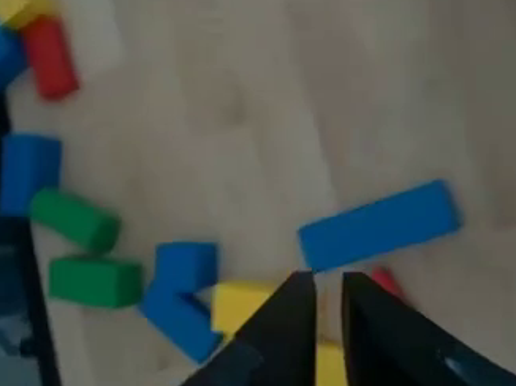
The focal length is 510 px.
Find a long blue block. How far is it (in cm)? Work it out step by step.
Position in the image: (379, 223)
Edges: (303, 253), (454, 202)
Size in the image = sqrt((454 - 303)**2 + (253 - 202)**2) = 159 px
True size ~ 9.3 cm
Distance from the camera = focal length * true size / size in the image = 510 * 9.3 / 159 = 29.8 cm
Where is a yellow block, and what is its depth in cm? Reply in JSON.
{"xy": [241, 302], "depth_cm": 31.3}
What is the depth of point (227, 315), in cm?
31.8
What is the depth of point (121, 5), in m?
0.377
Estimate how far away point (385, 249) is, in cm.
29.5
